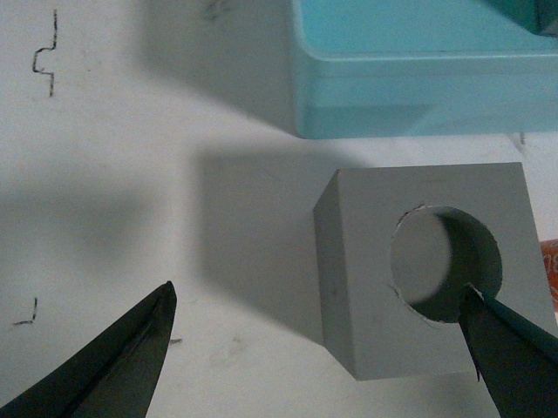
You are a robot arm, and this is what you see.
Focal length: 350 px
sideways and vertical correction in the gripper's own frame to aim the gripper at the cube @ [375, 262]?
right by 3.3 cm and down by 2.3 cm

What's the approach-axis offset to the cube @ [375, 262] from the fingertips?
4.1 cm

